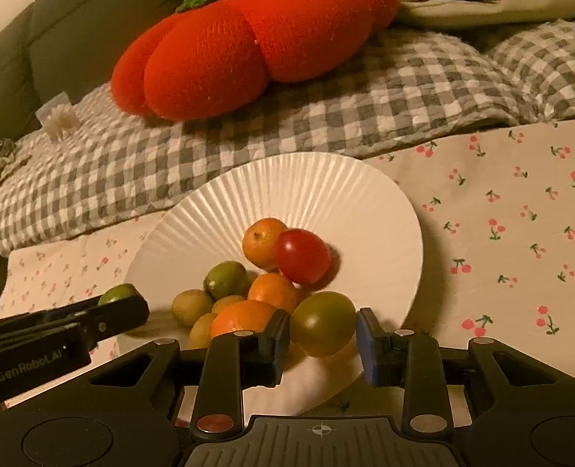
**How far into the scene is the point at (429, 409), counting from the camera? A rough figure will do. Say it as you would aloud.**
six centimetres

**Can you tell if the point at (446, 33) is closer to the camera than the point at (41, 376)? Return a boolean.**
false

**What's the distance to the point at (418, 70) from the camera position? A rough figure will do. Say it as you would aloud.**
thirty-two centimetres

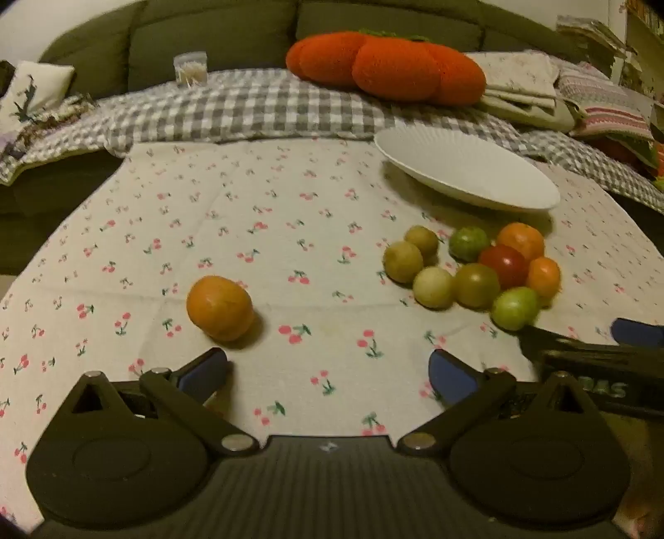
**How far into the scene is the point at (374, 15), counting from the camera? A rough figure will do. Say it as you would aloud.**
sixty-six centimetres

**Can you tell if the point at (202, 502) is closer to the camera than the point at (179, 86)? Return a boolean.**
true

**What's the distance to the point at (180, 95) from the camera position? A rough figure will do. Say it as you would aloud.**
forty centimetres

